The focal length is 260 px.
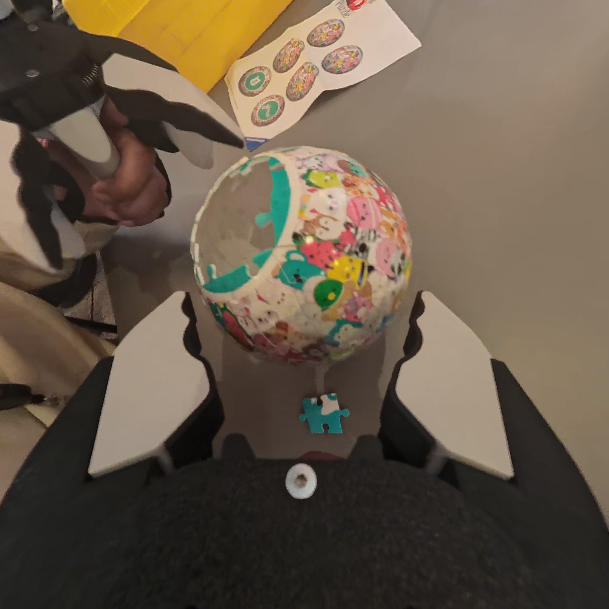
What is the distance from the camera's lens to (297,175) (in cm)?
10.4

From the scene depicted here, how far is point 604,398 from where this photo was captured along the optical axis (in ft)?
0.497

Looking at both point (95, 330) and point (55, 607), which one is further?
point (95, 330)

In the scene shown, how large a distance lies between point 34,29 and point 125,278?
0.227m

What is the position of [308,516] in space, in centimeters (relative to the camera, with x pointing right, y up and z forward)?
(0.1, -3.7, 4.5)

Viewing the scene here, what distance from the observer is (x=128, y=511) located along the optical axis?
1.77 inches

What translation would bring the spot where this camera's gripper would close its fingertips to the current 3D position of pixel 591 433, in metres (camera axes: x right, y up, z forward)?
(0.169, -0.085, 0.006)

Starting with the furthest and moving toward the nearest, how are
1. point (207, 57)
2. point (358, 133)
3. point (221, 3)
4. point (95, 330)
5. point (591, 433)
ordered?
point (95, 330) > point (207, 57) > point (221, 3) > point (358, 133) > point (591, 433)

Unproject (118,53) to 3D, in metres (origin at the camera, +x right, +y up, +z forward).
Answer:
(-0.110, 0.148, 0.151)

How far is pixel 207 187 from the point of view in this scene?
1.032 ft

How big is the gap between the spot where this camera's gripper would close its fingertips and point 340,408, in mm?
111

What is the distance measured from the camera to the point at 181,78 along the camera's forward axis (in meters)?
0.148

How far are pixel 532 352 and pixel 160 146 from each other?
29.5 centimetres

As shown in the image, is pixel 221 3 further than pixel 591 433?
Yes

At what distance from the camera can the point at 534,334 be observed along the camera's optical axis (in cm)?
17.1

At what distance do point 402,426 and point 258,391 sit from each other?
0.584ft

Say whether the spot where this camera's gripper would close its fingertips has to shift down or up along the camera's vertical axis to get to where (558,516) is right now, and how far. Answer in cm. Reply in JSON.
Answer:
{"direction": "down", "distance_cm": 5.0}

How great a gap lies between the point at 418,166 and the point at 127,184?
0.776 ft

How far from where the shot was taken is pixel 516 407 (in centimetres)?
6.7

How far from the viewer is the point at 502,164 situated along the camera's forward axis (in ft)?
0.671

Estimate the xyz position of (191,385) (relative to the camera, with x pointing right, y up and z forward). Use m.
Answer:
(-0.032, -0.023, 0.072)

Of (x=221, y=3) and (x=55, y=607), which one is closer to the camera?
(x=55, y=607)

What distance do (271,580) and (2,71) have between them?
0.248m

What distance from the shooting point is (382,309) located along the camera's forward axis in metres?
0.115

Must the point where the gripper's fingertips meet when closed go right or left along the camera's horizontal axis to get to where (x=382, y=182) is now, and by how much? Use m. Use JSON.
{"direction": "right", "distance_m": 0.038}

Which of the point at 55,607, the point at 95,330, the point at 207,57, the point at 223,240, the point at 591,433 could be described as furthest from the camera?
the point at 95,330
